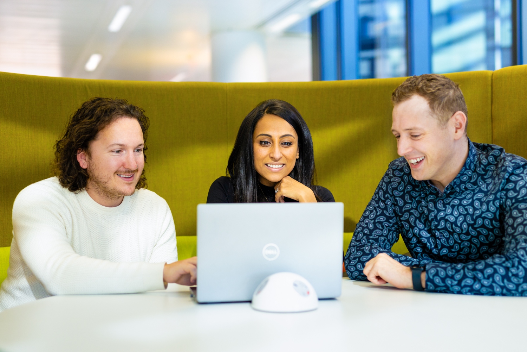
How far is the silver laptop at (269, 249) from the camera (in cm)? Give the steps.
Edge pixels: (197, 252), (342, 252)
Physical size ≈ 33.6 cm
Size in pixels = 342 − 197 = 145 px
Focal length ≈ 460 px
Depth = focal length × physical size ÷ size in pixels = 460 × 33.6 ÷ 145 = 106.6 cm
